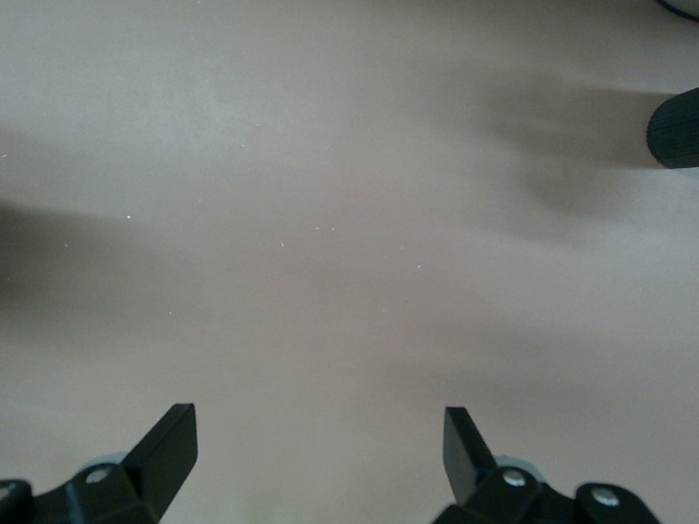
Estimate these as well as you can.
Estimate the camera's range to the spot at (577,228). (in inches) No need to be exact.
23 inches.
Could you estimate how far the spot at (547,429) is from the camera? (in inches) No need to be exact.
25 inches.
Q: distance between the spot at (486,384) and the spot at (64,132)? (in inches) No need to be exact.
27 inches.
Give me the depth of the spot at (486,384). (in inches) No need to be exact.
24 inches.
